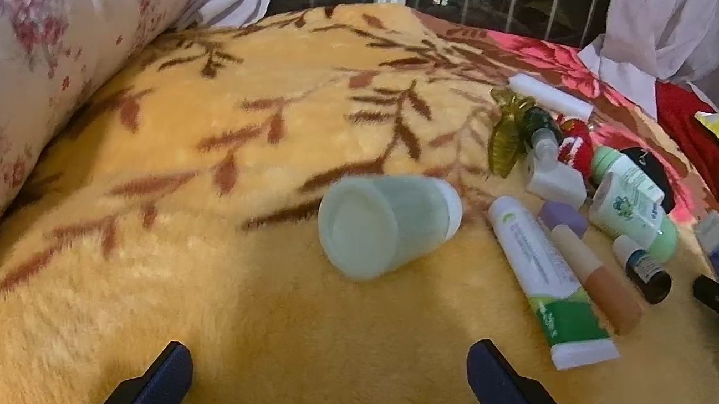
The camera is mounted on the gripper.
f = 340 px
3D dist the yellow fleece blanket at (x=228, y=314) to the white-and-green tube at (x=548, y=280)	14.1 centimetres
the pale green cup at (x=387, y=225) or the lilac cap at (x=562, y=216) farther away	the lilac cap
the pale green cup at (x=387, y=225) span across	4.0 centimetres
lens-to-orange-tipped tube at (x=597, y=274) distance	14.7 centimetres
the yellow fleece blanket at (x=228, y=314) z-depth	13.0 centimetres
